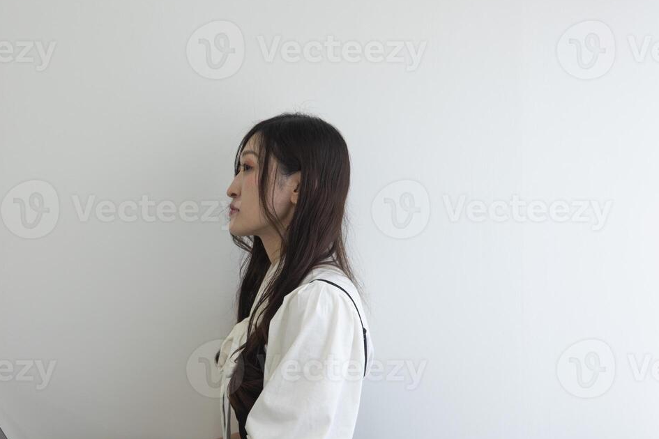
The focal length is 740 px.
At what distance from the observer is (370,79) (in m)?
1.90

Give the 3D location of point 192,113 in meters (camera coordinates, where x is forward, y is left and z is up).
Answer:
(1.83, 0.34, 0.27)

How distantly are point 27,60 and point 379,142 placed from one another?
2.95 ft

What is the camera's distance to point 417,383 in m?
1.90

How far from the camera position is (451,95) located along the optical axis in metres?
1.93

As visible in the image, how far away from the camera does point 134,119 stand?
70.9 inches

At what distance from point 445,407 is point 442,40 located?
3.08 feet

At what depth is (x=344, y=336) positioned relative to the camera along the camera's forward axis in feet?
4.48

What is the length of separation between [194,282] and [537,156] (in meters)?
0.94

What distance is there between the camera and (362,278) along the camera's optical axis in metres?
1.89

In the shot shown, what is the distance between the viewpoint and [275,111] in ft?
6.11

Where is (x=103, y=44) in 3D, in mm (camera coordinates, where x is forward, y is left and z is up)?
(1794, 559, 434)

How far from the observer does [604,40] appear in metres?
2.02

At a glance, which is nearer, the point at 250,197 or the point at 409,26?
the point at 250,197

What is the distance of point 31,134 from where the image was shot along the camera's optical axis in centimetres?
176

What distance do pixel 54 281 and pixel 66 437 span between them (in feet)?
1.25

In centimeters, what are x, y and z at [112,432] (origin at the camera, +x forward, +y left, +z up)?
(176, 53, -52)

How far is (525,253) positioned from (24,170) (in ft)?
4.21

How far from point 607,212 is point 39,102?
1477 millimetres
